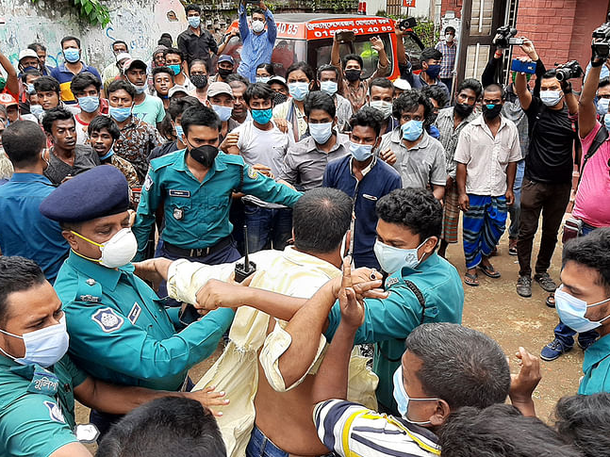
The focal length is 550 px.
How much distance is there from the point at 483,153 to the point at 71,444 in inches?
185

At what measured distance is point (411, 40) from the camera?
15858mm

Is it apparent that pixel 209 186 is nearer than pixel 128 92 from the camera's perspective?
Yes

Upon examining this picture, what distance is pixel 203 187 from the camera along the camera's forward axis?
154 inches

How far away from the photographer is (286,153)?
5198 mm

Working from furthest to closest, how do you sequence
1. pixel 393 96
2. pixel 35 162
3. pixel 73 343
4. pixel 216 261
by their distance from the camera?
pixel 393 96
pixel 216 261
pixel 35 162
pixel 73 343

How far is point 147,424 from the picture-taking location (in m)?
1.28

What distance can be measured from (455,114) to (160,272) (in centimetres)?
449

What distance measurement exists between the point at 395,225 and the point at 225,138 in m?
3.05

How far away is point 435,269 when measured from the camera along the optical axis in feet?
7.79

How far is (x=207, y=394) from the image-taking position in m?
2.13

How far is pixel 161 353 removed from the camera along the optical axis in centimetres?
210

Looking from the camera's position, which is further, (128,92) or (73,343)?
(128,92)

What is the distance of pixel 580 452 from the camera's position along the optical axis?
130 centimetres

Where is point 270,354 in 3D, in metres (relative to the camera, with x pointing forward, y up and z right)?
(1.89, -0.43, -0.12)

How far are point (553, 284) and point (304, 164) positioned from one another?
296cm

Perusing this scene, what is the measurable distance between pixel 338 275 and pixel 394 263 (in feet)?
1.30

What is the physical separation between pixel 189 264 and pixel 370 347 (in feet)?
4.10

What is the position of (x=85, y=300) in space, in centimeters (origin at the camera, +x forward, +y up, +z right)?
(214, -28, -84)

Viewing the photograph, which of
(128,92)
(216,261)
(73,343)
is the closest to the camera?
(73,343)

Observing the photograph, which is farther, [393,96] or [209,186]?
[393,96]

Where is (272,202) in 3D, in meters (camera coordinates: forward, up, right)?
(4.19, 0.20, -0.25)

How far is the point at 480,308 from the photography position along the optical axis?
536 centimetres
